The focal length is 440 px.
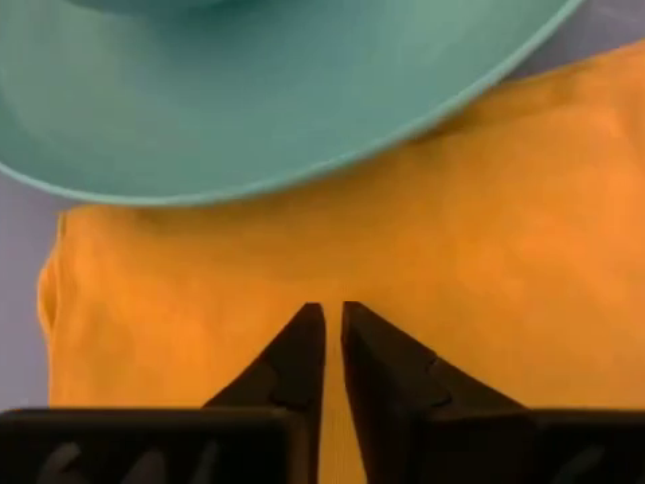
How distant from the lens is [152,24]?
0.518 ft

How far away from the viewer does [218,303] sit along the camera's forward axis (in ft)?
0.422

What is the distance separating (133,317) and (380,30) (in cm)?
12.0

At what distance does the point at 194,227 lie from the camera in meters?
0.136

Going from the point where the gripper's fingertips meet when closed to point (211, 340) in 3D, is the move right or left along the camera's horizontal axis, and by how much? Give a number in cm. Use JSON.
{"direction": "left", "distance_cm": 3.5}

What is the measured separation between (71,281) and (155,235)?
33 mm

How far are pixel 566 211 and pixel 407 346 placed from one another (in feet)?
0.219

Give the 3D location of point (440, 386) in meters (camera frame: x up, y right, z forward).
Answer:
(-0.021, 0.017, 0.065)

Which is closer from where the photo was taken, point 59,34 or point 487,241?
point 487,241

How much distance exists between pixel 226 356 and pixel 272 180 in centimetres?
5.6

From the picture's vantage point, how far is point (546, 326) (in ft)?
0.367

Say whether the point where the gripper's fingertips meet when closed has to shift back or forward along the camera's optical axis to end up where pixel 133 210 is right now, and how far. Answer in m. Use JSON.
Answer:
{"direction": "forward", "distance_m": 0.032}

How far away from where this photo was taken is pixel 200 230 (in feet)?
0.445

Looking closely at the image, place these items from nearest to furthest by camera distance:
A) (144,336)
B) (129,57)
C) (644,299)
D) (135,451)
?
(135,451)
(644,299)
(144,336)
(129,57)

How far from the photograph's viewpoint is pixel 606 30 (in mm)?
132

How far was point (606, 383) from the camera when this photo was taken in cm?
10.6

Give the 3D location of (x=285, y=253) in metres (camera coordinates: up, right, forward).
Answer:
(-0.003, -0.011, 0.129)

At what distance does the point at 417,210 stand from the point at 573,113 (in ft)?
0.160

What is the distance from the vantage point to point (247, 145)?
133 millimetres

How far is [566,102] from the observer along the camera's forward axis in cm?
12.5

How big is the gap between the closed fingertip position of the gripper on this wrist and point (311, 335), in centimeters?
2.6

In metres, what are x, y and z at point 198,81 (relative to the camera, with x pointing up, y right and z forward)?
(0.056, -0.043, 0.148)

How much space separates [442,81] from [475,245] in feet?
0.150

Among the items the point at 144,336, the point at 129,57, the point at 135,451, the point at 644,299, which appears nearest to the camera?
the point at 135,451

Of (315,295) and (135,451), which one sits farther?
(315,295)

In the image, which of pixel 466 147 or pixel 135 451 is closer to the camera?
pixel 135 451

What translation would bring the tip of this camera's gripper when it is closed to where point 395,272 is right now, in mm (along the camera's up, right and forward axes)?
(11, 18, 12)
